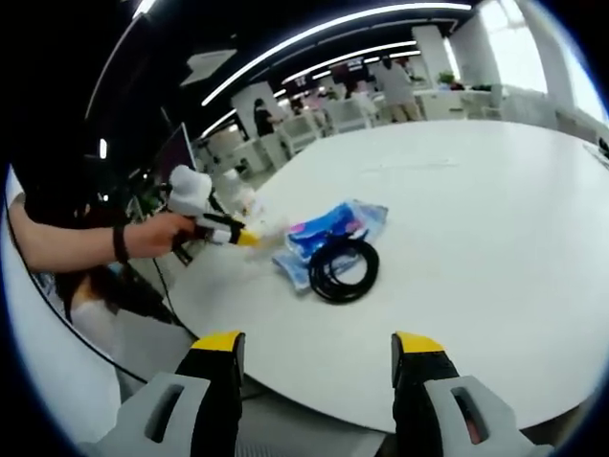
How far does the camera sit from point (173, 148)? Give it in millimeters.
Maybe 584 mm.
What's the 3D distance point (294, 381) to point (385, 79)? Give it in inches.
Close to 120.5 in.
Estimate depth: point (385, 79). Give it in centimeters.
Somewhere near 203.2 cm.
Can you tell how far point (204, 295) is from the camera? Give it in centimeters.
41.2 cm from the camera.
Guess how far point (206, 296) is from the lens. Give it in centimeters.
40.7 cm, roughly.
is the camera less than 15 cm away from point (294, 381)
No.
